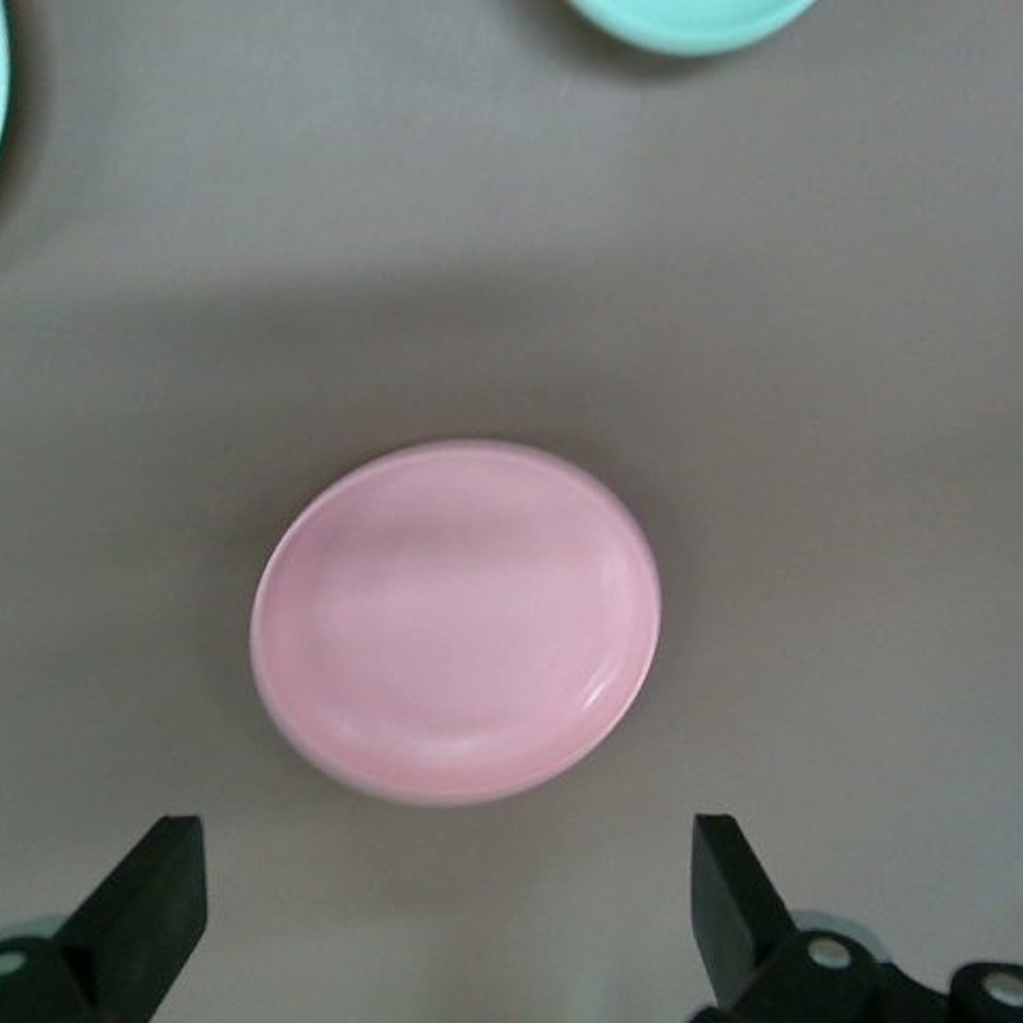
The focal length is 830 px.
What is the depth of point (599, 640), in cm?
43.3
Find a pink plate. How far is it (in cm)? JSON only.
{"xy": [457, 612], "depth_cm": 42.1}
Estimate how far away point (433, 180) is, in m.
0.34
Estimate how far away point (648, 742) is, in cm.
47.3
